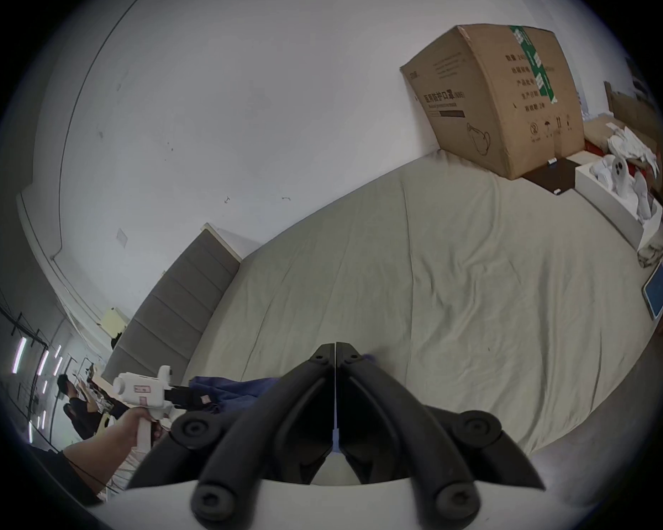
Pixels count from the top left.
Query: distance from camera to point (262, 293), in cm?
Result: About 79.0 cm
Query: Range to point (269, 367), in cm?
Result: About 46.9 cm
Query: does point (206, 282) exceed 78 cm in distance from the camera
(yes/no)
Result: Yes
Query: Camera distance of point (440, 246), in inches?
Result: About 17.4 in
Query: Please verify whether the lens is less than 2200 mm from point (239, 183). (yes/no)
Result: Yes
